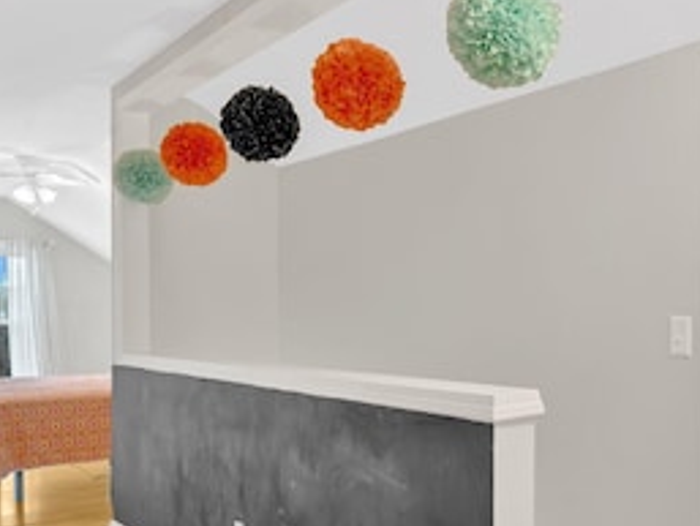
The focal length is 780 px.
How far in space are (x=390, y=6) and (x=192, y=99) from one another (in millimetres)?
1769

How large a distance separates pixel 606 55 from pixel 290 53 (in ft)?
5.45

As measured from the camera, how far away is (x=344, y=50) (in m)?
2.05

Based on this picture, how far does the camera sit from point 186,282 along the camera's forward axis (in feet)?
14.7

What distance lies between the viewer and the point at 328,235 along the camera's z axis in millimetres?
4276

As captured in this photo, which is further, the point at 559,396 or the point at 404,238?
the point at 404,238

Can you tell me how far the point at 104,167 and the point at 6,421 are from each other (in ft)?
6.34

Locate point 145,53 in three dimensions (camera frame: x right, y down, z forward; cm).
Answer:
(-81, -87, 370)

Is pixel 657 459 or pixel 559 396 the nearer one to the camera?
pixel 657 459

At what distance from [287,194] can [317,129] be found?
589mm

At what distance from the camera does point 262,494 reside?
2.72 m

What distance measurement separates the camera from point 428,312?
3.50m

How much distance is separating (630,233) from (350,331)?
186cm

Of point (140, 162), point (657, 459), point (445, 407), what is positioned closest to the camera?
point (445, 407)

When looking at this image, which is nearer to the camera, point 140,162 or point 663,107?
point 663,107

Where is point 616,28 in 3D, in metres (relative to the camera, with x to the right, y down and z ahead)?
(0.87, -0.76, 2.48)

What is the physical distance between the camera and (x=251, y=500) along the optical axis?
280 centimetres

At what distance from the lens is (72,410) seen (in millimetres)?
5210

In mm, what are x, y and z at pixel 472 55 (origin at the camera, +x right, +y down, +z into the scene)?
(282, -455, 1757)

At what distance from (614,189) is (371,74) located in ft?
3.33

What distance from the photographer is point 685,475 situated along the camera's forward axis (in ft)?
7.38

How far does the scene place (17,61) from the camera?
3.26 meters

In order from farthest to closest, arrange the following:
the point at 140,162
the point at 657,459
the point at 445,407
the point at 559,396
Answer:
the point at 140,162
the point at 559,396
the point at 657,459
the point at 445,407
